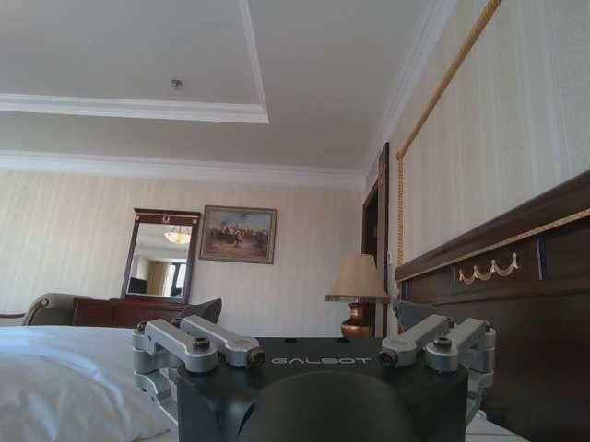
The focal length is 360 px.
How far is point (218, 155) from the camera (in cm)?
385.3
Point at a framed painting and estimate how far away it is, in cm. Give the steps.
Location: (238, 234)
Endpoints: (203, 231), (274, 237)
Size in the image = √((274 - 203)² + (237 - 231)²) = 71 px
Real size ≈ 76.8 cm
Distance from the camera = focal length · real size / size in the image = 360 · 76.8 / 71 = 389.4 cm
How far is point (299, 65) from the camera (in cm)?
240.8
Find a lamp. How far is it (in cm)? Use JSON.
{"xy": [357, 285], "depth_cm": 234.2}
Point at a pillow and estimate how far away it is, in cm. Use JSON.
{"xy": [68, 389], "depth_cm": 71.4}
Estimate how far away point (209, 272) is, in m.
3.806
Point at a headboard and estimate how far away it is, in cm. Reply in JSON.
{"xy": [531, 292], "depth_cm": 83.7}
